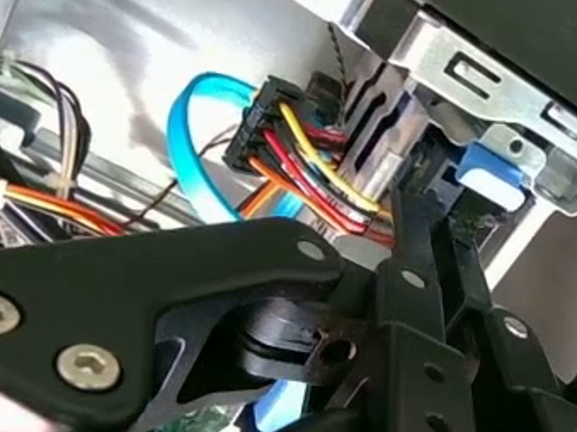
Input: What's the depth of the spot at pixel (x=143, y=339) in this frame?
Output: 80 mm.
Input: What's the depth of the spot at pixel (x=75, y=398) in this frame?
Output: 68 mm.
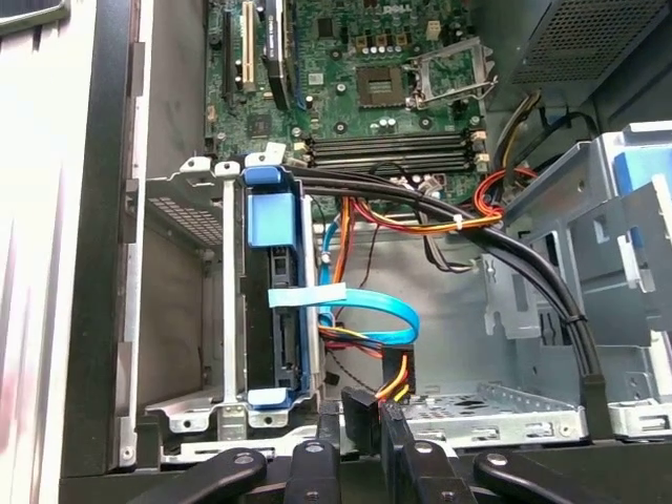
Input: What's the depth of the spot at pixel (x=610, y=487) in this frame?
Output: 160 mm.
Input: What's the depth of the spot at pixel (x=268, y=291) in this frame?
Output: 185 mm.
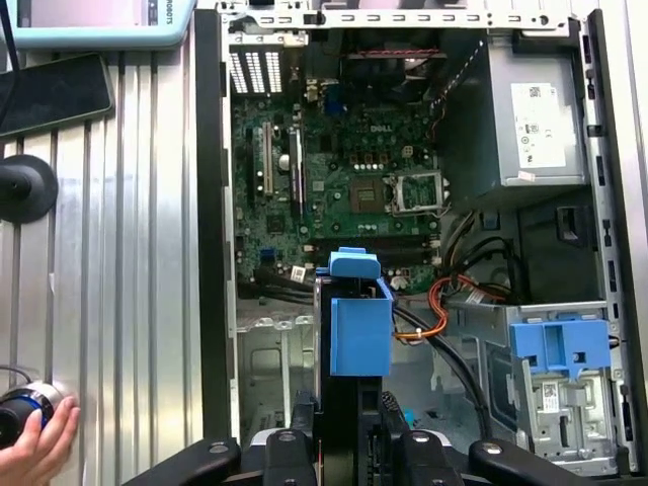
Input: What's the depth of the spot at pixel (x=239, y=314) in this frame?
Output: 464 mm.
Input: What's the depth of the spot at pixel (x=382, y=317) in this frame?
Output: 132 mm.
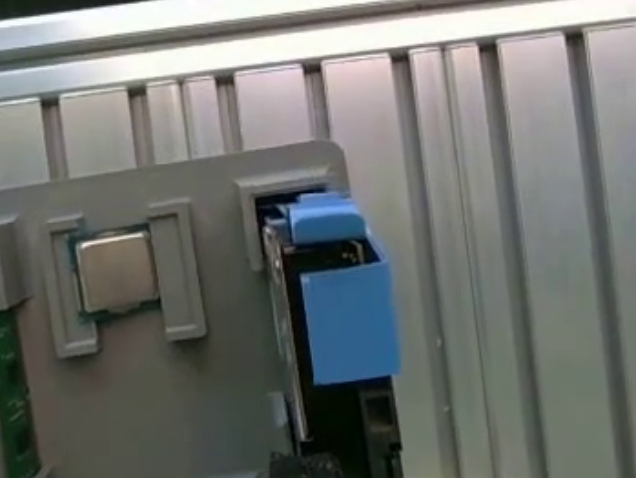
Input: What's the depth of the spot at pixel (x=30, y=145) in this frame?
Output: 309 mm.
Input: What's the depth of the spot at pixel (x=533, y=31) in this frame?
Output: 325 mm.
